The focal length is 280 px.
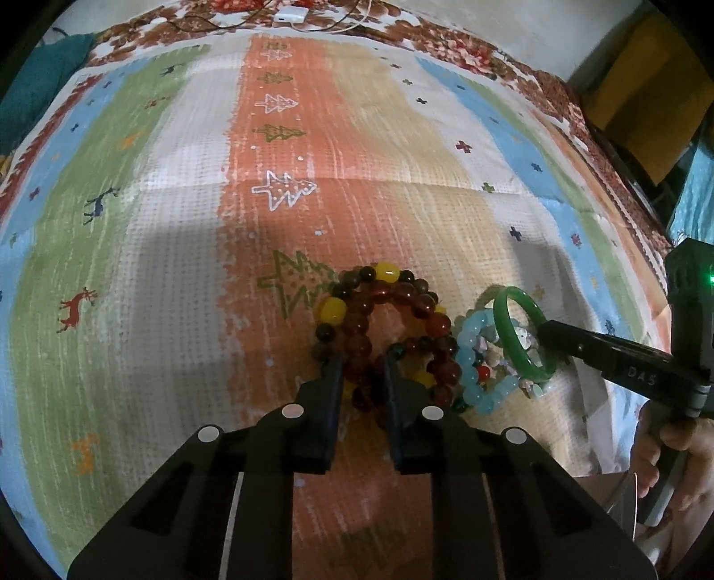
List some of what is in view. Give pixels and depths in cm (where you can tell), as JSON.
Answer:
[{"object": "green bangle", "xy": [522, 335]}, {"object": "striped cloth", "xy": [178, 222], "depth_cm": 13.5}]

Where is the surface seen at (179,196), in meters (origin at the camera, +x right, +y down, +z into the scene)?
(-0.119, -0.064, 0.142)

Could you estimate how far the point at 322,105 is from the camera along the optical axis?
0.745ft

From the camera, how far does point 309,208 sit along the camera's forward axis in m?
0.166

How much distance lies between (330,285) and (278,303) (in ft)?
0.099

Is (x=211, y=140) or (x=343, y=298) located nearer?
(x=343, y=298)

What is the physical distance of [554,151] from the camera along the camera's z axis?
0.410 m

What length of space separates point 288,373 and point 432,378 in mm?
72

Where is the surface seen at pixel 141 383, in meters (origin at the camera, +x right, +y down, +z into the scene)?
(-0.107, 0.043, 0.096)

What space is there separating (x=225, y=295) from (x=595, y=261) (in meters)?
0.414

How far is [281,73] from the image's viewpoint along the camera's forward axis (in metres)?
0.241

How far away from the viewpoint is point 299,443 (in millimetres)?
67

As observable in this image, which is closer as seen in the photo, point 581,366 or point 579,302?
point 581,366

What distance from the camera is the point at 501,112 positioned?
392 millimetres

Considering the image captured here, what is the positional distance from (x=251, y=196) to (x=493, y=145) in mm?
307

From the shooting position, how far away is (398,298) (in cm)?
15.0

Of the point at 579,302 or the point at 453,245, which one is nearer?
the point at 453,245

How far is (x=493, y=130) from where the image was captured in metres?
0.319
